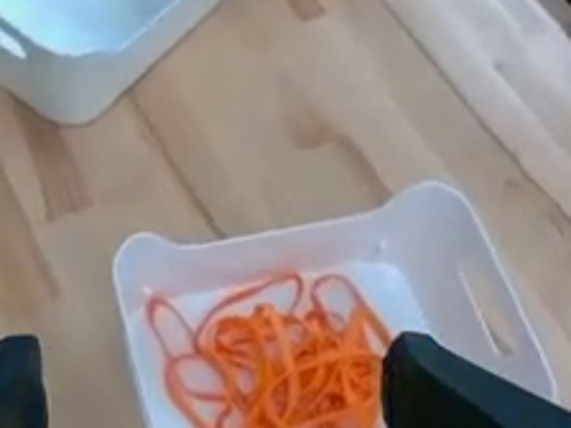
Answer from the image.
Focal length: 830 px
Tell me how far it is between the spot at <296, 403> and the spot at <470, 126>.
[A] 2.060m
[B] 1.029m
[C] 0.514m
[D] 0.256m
[D] 0.256m
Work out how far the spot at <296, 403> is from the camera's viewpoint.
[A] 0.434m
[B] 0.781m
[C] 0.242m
[A] 0.434m
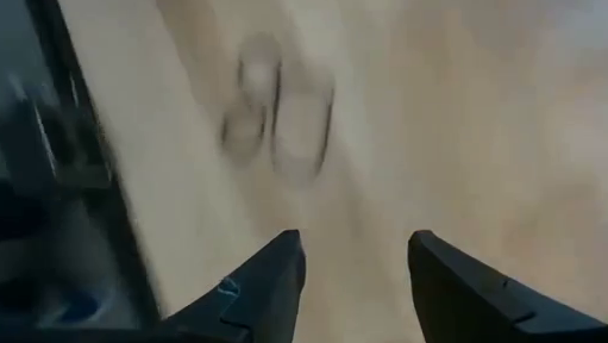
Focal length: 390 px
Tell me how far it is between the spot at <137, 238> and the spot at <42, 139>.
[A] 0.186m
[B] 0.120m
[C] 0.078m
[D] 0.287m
[C] 0.078m
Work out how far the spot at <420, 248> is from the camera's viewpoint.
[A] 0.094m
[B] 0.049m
[A] 0.094m
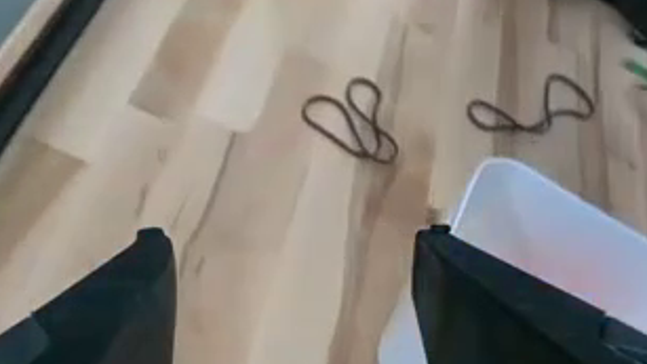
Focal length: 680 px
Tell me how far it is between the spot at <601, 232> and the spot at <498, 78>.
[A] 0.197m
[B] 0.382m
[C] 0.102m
[A] 0.197m
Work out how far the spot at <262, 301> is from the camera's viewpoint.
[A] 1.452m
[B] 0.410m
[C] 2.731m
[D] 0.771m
[B] 0.410m
